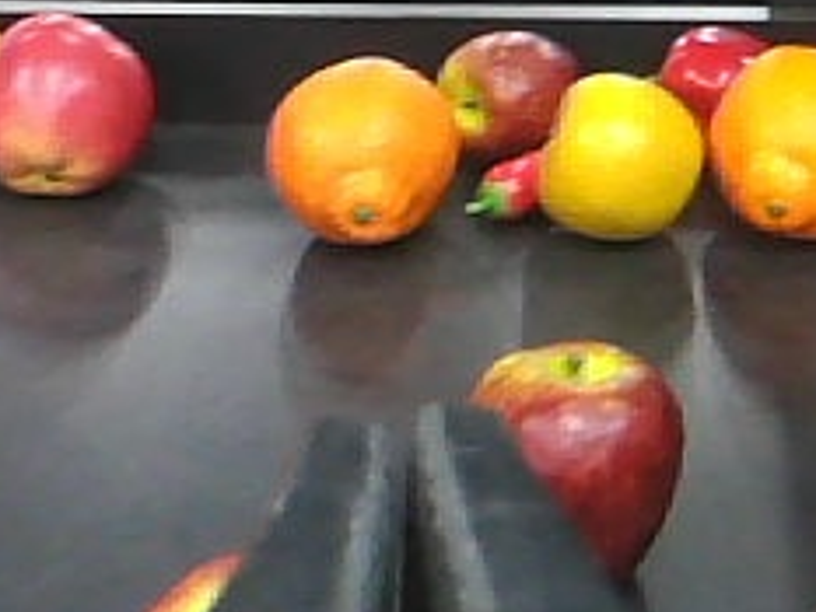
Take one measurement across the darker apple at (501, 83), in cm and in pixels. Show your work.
True size ~ 7.1 cm
Endpoints: (466, 151), (528, 33)
Apparent size = sqrt((528 - 466)**2 + (151 - 33)**2) = 133 px
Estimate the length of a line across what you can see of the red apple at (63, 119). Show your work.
True size ~ 9.6 cm
Endpoints: (63, 12), (63, 194)
Apparent size = 194 - 12 = 182 px
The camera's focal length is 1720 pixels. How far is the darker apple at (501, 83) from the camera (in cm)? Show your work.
Depth = focal length * true size / apparent size = 1720 * 7.1 / 133 = 91.8 cm
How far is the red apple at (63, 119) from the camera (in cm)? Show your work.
Depth = focal length * true size / apparent size = 1720 * 9.6 / 182 = 90.7 cm
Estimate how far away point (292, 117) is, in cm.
83.5
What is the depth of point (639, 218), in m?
0.816
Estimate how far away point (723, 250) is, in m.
0.832
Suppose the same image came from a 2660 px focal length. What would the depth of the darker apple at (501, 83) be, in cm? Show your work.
Depth = focal length * true size / apparent size = 2660 * 7.1 / 133 = 142.0 cm
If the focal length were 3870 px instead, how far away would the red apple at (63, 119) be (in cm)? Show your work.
Depth = focal length * true size / apparent size = 3870 * 9.6 / 182 = 204.1 cm
